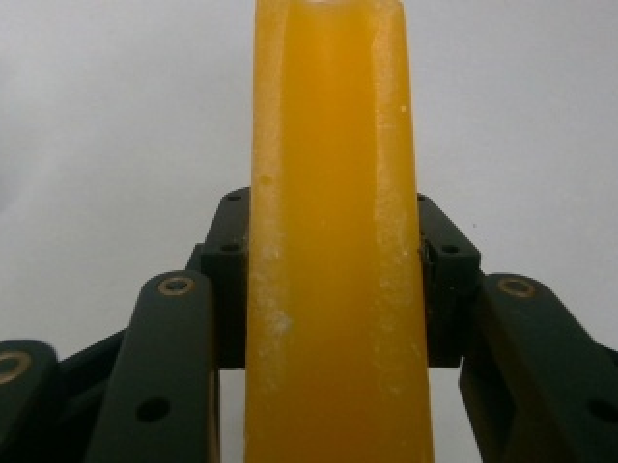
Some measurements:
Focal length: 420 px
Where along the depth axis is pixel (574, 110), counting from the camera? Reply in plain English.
Along the camera's viewing axis, pixel (574, 110) is 218 mm out.
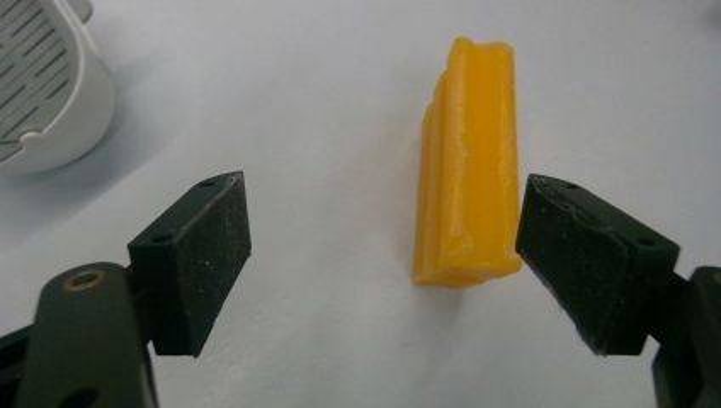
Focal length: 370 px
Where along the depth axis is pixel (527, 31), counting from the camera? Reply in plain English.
Along the camera's viewing axis, pixel (527, 31) is 257 mm out.
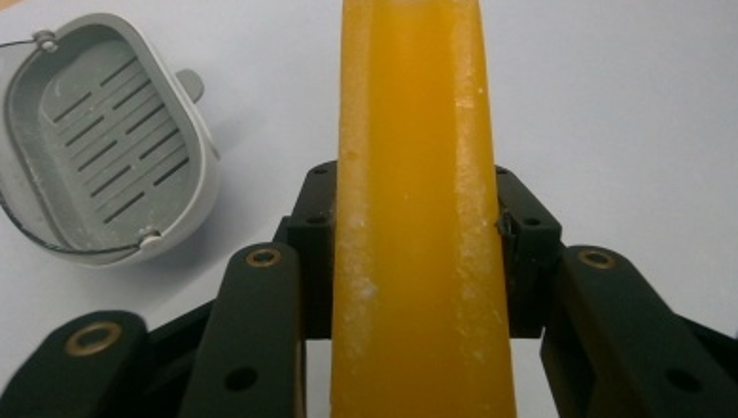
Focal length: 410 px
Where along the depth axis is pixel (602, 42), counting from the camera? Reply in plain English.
Along the camera's viewing axis, pixel (602, 42) is 270 mm out.
